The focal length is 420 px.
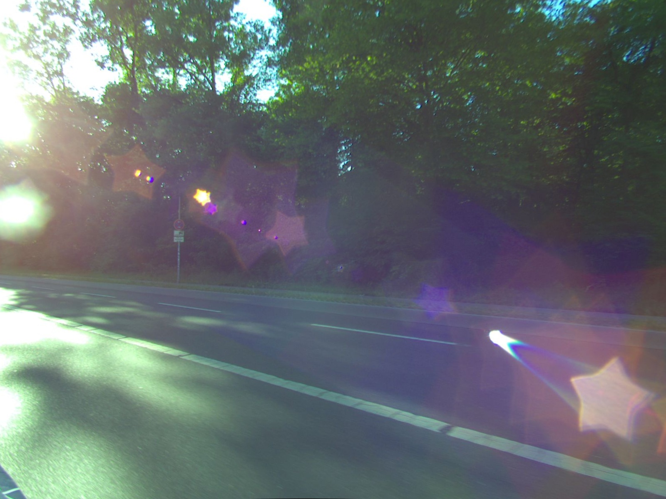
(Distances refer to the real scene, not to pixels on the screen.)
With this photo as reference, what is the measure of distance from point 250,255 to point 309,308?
1372 cm

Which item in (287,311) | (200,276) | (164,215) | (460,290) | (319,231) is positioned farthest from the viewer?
(164,215)

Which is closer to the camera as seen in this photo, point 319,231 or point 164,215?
point 319,231

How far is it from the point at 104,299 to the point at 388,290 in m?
10.3

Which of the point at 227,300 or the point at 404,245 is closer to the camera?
the point at 227,300

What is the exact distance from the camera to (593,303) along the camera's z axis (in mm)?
12490

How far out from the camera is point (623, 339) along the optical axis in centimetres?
679

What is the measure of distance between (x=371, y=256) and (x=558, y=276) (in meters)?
9.01

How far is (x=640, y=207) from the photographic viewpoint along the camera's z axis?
52.8 feet

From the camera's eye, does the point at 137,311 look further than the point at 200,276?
No

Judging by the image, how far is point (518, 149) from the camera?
13.4 m

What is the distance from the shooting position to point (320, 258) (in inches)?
801

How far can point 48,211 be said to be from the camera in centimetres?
4193

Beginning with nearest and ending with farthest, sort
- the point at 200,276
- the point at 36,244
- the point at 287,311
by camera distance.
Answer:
the point at 287,311, the point at 200,276, the point at 36,244

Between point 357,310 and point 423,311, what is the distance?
1589 mm

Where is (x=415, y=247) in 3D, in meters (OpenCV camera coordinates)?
(3.30, -0.07, 17.02)

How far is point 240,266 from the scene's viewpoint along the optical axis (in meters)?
26.0

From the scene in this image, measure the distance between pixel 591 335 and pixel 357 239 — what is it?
12705 mm

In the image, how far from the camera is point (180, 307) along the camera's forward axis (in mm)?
11546

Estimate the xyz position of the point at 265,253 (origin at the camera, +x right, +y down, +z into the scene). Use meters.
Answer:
(-3.68, 0.19, 22.52)

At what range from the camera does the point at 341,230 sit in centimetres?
1999

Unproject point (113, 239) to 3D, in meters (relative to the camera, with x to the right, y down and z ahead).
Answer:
(-16.96, -0.75, 31.06)

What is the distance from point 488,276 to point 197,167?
16277mm
